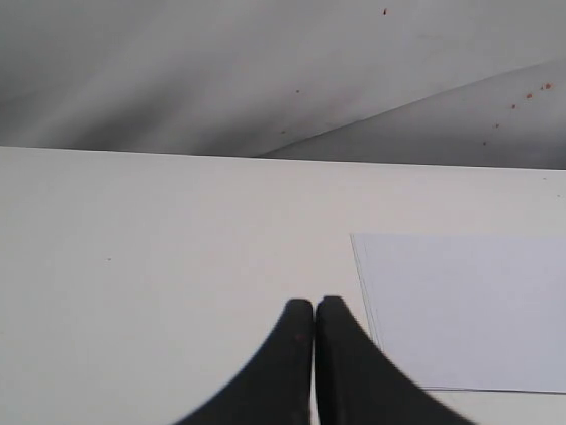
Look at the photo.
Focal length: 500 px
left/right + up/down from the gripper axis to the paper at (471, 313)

right by 0.139 metres; down by 0.159 metres

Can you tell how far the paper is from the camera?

about 0.441 metres

